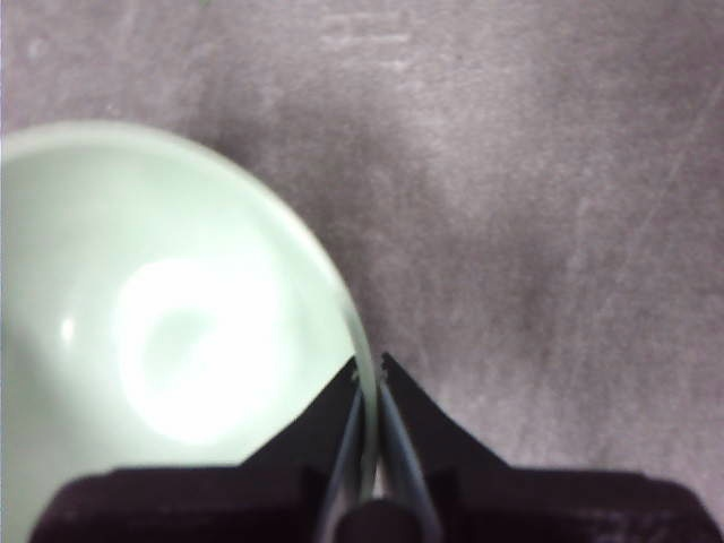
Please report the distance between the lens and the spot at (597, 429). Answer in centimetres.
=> 15 centimetres.
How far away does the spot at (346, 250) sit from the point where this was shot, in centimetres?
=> 18 centimetres.
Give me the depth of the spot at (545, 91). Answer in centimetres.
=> 17 centimetres.
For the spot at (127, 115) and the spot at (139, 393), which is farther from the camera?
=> The spot at (127, 115).
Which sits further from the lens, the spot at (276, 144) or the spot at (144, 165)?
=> The spot at (276, 144).
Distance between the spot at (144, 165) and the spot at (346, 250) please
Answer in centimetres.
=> 7 centimetres.
